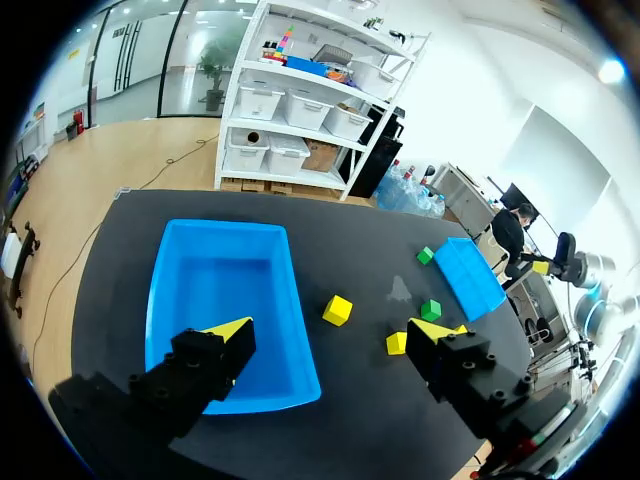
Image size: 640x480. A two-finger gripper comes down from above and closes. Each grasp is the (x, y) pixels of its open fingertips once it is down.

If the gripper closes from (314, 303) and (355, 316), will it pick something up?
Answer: Yes

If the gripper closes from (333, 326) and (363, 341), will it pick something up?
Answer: No

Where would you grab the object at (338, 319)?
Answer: [[319, 305], [349, 320]]

